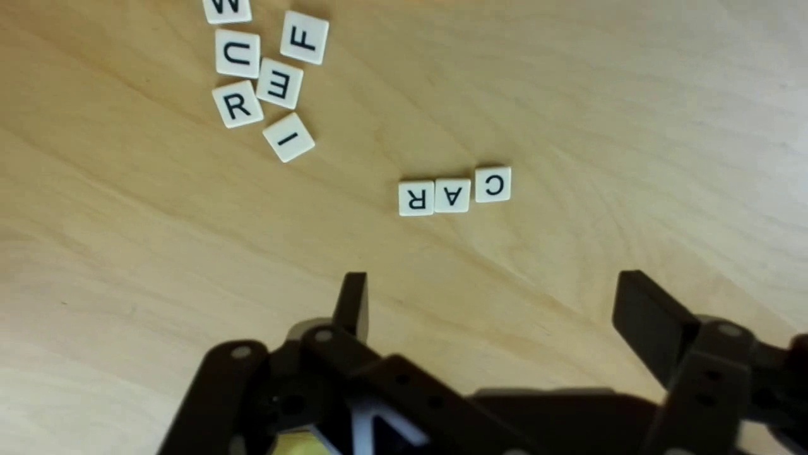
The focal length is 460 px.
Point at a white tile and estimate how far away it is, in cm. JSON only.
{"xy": [304, 35], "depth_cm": 20.5}
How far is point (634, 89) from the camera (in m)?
0.232
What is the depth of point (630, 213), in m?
0.263
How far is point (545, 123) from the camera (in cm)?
23.6
